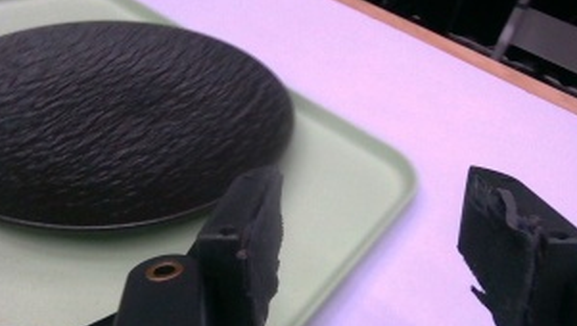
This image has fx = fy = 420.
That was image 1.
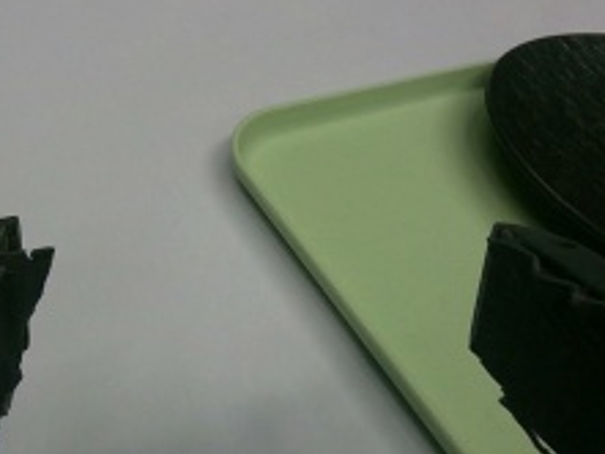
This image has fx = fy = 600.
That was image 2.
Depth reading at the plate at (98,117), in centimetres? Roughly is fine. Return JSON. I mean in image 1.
{"value_cm": 26}
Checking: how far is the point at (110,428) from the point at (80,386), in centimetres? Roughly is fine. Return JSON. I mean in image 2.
{"value_cm": 2}
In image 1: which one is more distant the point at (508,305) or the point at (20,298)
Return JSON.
{"value": "point at (20,298)"}
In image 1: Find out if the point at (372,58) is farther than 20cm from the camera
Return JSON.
{"value": true}
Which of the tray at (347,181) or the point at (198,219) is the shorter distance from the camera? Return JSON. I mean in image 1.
{"value": "point at (198,219)"}
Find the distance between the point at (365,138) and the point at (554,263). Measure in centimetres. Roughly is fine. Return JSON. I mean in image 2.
{"value_cm": 21}
